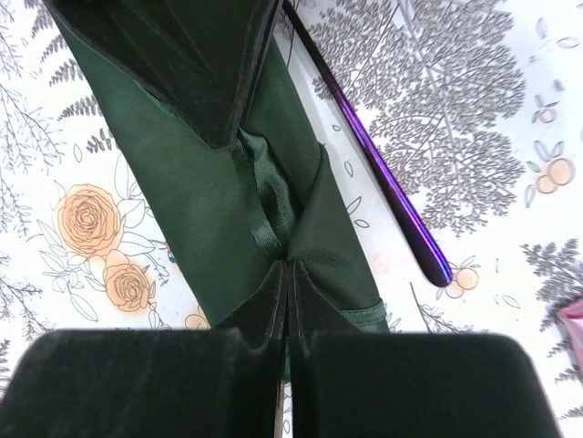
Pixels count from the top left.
The spot at pixel column 87, row 201 — depth? Reply in plain English.
Answer: The spot at pixel column 87, row 201 appears at a camera distance of 18.9 cm.
What's the distance to the spot at pixel column 502, row 46 from the camera position? Reply in plain English.
Answer: From where the picture was taken, the spot at pixel column 502, row 46 is about 15.0 cm away.
Give the depth of the spot at pixel column 366, row 279 relative to the camera. Reply in plain English.
Answer: The depth at the spot at pixel column 366, row 279 is 15.0 cm.
How distant is the spot at pixel column 505, row 62 from the spot at pixel column 87, row 201? Reply in plain English.
Answer: Measured point to point, the spot at pixel column 87, row 201 and the spot at pixel column 505, row 62 are 21.0 cm apart.
